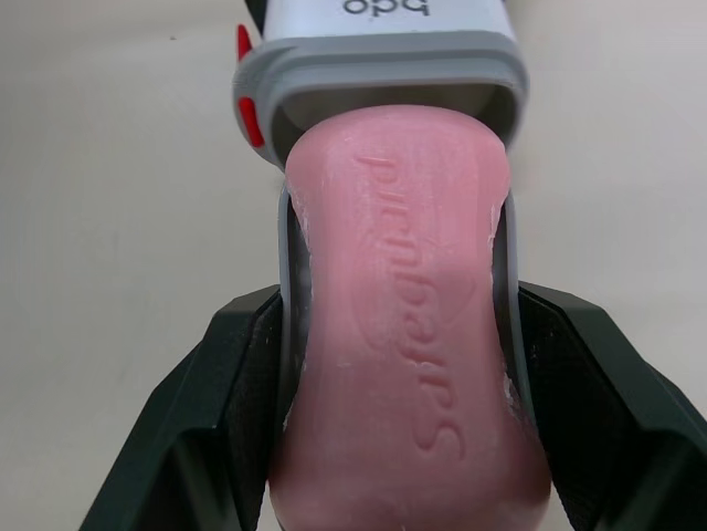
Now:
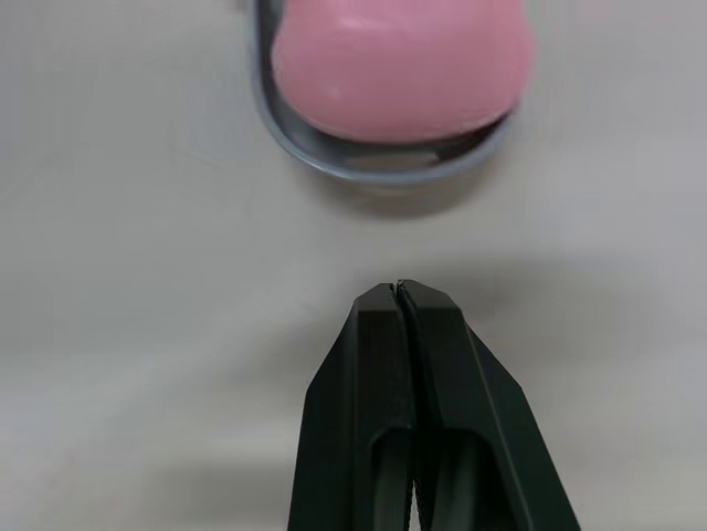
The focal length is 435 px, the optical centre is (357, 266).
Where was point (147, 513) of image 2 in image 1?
out of view
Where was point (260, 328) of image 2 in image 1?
out of view
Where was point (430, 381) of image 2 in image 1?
on the gripper
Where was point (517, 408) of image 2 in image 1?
on the gripper
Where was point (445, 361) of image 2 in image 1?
on the gripper
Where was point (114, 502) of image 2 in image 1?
out of view
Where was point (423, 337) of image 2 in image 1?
on the gripper
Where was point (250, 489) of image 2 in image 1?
out of view
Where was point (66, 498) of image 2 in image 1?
out of view
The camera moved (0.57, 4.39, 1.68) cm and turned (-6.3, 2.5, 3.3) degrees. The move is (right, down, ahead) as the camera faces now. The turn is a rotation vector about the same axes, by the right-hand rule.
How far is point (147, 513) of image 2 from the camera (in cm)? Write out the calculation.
Same point in image 1: out of view, so can't triangulate
Depth by eye ≈ 9.4 cm
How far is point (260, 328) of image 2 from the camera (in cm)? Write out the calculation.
Same point in image 1: out of view, so can't triangulate
Depth by eye ≈ 10.2 cm
